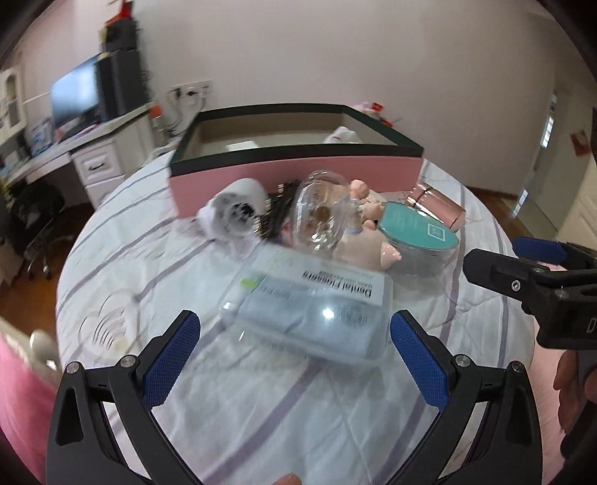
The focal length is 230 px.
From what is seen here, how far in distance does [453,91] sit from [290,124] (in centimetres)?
168.6

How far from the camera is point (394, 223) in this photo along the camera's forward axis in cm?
16.0

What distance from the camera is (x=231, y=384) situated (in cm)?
10.4

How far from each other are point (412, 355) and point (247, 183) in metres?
0.16

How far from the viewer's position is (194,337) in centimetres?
9.7

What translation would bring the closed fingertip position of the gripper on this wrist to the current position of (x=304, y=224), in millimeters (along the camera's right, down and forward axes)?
(7, -47, 5)

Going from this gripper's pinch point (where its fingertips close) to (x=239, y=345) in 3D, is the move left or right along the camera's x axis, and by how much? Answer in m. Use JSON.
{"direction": "left", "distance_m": 0.031}

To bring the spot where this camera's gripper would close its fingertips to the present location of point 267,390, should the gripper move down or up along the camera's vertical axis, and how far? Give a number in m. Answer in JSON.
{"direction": "down", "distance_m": 0.042}

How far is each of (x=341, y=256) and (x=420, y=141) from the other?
1.78m

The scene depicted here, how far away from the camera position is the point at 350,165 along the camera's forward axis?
219mm

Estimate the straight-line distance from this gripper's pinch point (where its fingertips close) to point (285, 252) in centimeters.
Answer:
3.1

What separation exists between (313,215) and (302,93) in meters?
1.36

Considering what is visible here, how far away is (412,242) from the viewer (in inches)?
5.76

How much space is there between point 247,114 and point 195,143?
0.12 m

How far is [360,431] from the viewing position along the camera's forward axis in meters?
0.09

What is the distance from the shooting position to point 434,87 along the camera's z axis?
43.66 inches

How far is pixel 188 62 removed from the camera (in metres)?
0.91

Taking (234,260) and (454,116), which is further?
(454,116)

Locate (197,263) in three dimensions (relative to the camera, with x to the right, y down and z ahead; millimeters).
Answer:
(-73, 14, 166)

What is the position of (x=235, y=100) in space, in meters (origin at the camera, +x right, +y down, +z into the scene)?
(-0.341, -0.859, 1.139)

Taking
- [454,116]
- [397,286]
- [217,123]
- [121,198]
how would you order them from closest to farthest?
[397,286], [121,198], [217,123], [454,116]

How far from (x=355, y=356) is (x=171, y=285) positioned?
0.13 m

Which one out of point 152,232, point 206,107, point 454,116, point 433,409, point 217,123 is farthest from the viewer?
point 454,116

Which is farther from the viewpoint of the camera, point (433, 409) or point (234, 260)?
point (234, 260)

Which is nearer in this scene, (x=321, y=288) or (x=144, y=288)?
(x=321, y=288)

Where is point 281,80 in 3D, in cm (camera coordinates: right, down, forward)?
(-6.8, -96.6, 108.7)

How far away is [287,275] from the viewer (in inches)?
4.86
